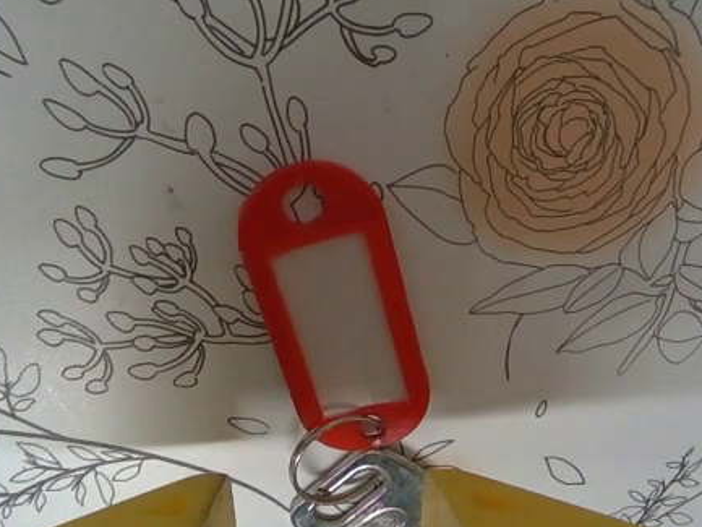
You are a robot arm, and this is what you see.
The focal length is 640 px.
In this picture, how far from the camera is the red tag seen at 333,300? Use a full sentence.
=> As far as I can tell, the red tag seen at 333,300 is 0.10 m from the camera.
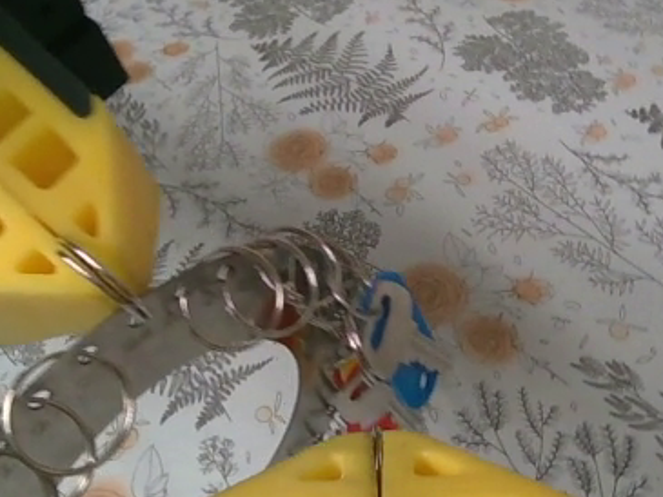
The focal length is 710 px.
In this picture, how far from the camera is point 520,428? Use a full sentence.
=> As far as I can tell, point 520,428 is 0.33 m from the camera.
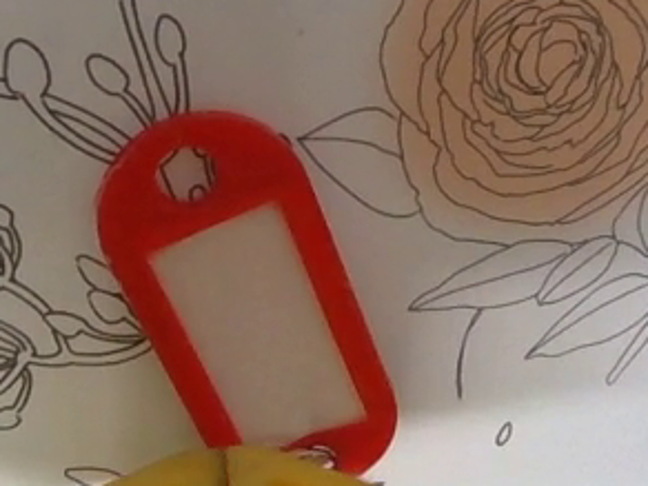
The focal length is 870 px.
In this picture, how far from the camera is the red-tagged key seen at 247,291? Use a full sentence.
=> As far as I can tell, the red-tagged key seen at 247,291 is 0.09 m from the camera.
